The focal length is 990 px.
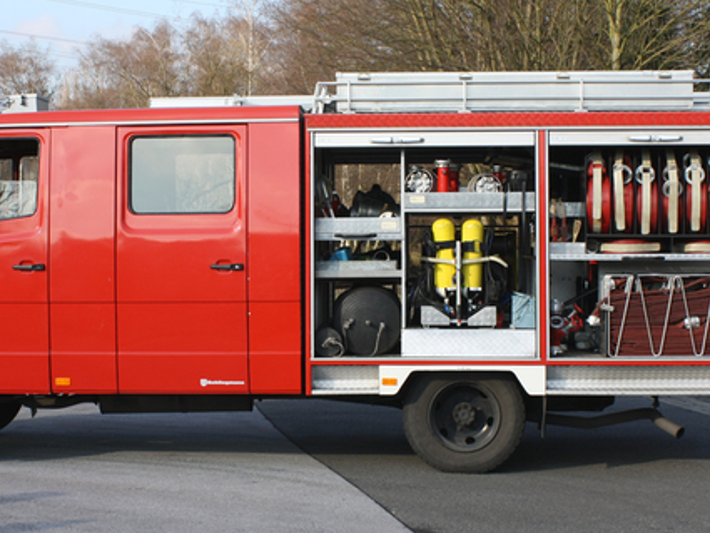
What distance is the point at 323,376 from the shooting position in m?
7.37

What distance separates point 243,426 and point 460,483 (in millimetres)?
2973

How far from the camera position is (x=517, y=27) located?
66.1 ft

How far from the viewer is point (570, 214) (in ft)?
24.9

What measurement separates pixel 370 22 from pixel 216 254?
586 inches

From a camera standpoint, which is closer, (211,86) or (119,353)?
(119,353)

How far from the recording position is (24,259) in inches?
289

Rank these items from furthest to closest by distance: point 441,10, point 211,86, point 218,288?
point 211,86, point 441,10, point 218,288

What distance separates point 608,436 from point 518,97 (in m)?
3.59

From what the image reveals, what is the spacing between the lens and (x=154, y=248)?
7.29 m

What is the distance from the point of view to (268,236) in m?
7.29

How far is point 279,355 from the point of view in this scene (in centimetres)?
732

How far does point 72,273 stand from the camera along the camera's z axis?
7318mm

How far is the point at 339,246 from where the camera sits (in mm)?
7741

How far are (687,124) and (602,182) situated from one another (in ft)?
2.35

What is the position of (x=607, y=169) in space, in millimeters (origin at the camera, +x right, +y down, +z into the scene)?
(1878, -721, 7549)

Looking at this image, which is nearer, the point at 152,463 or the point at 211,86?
the point at 152,463

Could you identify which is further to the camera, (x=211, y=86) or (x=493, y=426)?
(x=211, y=86)

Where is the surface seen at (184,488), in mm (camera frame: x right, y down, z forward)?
(-1198, 1563, 6874)

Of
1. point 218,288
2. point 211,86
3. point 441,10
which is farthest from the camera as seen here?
point 211,86

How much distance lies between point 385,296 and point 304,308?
626 millimetres

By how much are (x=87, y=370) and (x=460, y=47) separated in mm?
15052

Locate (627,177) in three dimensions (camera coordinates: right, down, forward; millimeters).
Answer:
(2013, -654, 7504)
